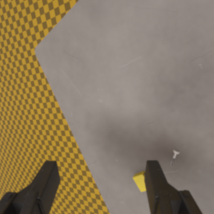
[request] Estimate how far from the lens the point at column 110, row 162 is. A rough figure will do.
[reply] I'd say 257 mm.
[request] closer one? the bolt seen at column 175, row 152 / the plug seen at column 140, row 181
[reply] It's the bolt.
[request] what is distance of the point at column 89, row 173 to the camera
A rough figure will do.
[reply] About 290 mm from the camera.
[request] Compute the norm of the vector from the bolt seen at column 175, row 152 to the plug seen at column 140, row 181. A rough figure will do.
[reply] 67 mm
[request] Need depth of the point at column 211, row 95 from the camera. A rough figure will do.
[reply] I'd say 164 mm.
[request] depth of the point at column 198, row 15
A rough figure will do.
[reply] Maybe 157 mm.
